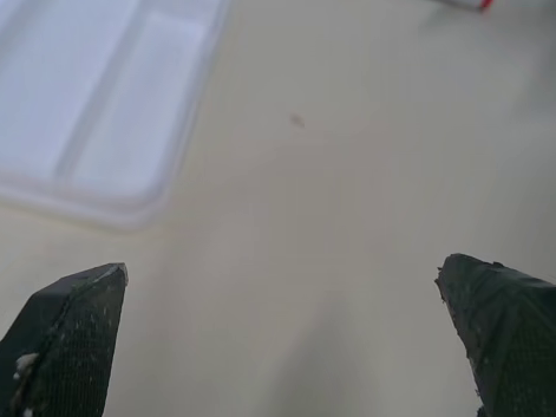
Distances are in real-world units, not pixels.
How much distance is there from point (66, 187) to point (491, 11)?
1.104ft

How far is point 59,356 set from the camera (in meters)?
0.064

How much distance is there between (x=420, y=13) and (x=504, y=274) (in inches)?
11.86

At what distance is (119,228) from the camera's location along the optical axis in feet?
0.574

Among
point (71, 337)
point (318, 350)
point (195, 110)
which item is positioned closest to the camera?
point (71, 337)

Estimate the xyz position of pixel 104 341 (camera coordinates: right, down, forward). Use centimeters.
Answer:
(-3.3, 2.5, 8.4)

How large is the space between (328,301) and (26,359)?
0.434ft

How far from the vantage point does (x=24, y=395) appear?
56 mm

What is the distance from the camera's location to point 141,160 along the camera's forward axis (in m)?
0.194

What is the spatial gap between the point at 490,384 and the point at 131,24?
0.234 meters

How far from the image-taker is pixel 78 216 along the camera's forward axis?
173 mm

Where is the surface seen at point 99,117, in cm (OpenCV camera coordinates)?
(-7.8, -4.0, 20.1)

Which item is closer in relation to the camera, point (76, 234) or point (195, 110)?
point (76, 234)

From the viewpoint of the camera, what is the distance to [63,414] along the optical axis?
0.210 feet

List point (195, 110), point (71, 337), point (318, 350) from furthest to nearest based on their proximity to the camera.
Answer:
point (195, 110), point (318, 350), point (71, 337)

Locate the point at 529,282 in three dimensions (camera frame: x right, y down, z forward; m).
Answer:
(0.043, 0.013, 0.081)

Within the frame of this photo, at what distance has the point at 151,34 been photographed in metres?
0.241

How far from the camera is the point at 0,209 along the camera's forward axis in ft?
0.548

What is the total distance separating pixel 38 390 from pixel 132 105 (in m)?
0.171

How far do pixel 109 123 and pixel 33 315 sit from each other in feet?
0.482

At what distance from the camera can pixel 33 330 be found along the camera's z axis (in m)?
0.065

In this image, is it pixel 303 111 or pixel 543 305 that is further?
pixel 303 111

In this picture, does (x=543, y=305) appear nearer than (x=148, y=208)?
Yes
